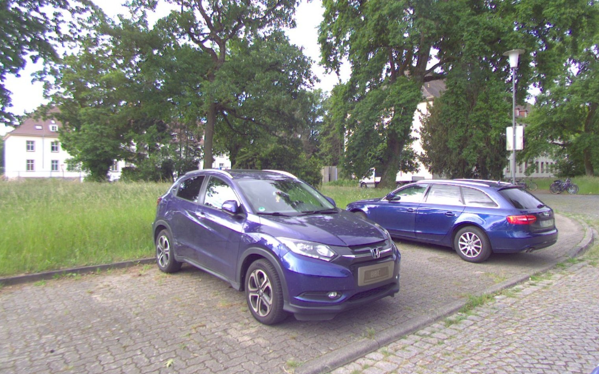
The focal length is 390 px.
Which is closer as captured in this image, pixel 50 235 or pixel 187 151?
pixel 50 235

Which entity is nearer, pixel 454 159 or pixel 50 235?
pixel 50 235

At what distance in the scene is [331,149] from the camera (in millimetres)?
69016

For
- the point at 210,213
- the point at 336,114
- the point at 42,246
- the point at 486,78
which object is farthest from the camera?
the point at 336,114

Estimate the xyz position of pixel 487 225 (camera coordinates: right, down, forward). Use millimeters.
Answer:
(3316, 649, 6911)

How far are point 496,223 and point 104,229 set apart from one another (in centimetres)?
696

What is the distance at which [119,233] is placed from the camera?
7.19 m

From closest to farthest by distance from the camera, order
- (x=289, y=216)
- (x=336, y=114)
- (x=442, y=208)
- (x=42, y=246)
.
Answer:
(x=289, y=216), (x=42, y=246), (x=442, y=208), (x=336, y=114)

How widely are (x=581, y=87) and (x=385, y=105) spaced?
35.6 m

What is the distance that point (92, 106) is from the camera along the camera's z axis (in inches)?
1917

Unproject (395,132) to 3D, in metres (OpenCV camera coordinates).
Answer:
(6.67, -3.62, 26.92)

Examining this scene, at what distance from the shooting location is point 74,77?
138 feet

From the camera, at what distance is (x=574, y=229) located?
10580mm

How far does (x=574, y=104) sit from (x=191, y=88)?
44.3 metres

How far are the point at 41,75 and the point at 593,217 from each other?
52387 mm

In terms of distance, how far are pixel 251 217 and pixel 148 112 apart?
1746cm

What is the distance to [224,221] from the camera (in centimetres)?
476

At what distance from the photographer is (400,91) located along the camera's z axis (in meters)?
22.7

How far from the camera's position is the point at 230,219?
15.5 feet

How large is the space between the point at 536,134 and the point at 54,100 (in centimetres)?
6028

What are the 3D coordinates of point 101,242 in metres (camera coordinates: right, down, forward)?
(-3.38, 0.91, 6.70)

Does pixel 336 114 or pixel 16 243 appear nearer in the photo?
pixel 16 243

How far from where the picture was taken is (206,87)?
17602 mm
